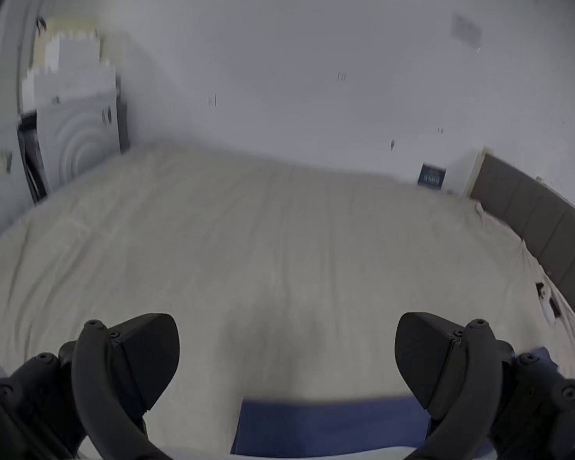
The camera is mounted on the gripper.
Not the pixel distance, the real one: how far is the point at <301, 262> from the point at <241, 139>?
84.8 cm
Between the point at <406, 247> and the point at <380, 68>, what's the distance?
85.8 cm
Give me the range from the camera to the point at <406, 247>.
60.9 cm
